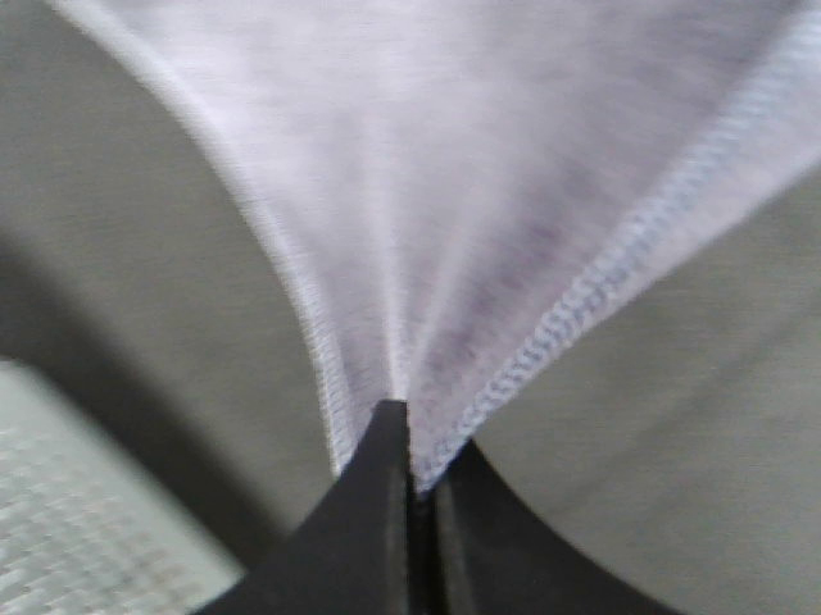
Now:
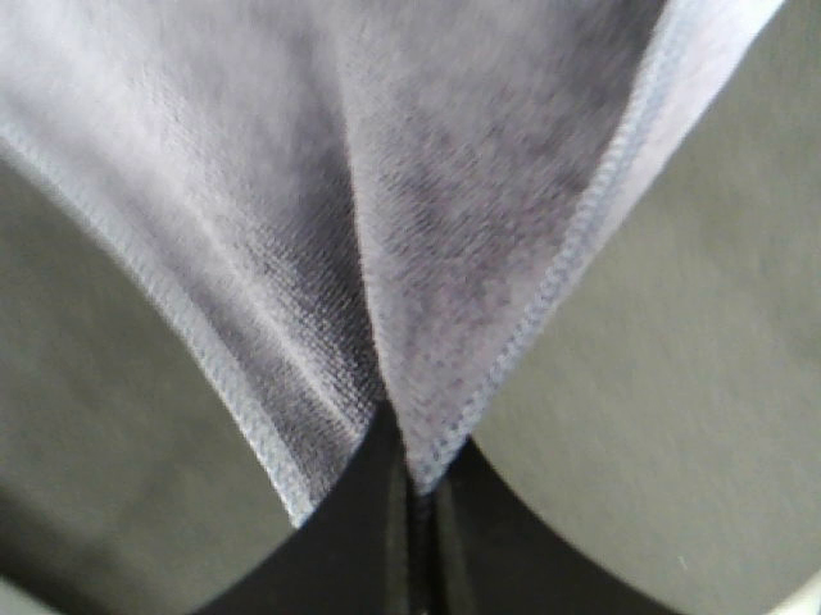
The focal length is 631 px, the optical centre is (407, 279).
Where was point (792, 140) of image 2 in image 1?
out of view
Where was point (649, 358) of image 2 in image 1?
out of view
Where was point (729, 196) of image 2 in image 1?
out of view
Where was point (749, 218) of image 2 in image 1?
out of view
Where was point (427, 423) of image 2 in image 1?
moved
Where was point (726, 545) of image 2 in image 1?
out of view
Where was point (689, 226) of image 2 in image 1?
out of view
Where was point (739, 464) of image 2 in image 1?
out of view
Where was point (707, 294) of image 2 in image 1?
out of view
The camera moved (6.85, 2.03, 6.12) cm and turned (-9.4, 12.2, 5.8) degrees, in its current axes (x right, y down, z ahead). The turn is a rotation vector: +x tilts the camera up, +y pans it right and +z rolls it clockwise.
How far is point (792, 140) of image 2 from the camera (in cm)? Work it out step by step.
In image 1: out of view, so can't triangulate
Estimated depth ≈ 20.2 cm
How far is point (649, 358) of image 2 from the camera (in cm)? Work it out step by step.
In image 1: out of view, so can't triangulate
Estimated depth ≈ 23.0 cm
